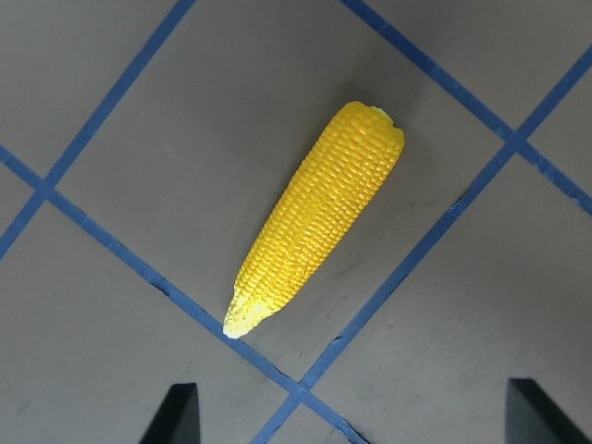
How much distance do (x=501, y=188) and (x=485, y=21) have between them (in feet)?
0.378

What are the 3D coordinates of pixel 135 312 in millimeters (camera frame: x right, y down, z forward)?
(-119, 67, 378)

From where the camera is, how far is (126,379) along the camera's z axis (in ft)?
1.266

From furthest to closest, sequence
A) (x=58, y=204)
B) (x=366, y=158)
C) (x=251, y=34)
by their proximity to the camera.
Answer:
(x=58, y=204)
(x=251, y=34)
(x=366, y=158)

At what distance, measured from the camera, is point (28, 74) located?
0.360 m

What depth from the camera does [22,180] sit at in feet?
1.214

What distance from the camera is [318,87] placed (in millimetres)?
348

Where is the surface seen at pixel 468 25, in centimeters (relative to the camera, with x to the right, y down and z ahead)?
(11.7, -13.4, 33.6)

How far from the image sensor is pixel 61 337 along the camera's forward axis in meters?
0.385

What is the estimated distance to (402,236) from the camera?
1.177ft

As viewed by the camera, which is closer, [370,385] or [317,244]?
[317,244]

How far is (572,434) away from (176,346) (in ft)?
1.018

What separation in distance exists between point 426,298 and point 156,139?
0.225m

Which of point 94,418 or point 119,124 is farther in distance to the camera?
point 94,418

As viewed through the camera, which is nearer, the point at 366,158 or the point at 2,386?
the point at 366,158

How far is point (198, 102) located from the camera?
0.355 metres

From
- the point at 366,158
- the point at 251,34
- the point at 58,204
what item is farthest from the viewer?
the point at 58,204

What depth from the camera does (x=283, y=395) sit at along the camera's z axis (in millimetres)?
380

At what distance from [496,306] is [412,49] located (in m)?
0.192

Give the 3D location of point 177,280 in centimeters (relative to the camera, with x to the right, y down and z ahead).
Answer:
(-8.6, 4.3, 37.3)

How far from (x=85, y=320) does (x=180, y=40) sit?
216 mm

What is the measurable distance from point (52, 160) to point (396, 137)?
245 mm

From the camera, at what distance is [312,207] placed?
31.6 cm
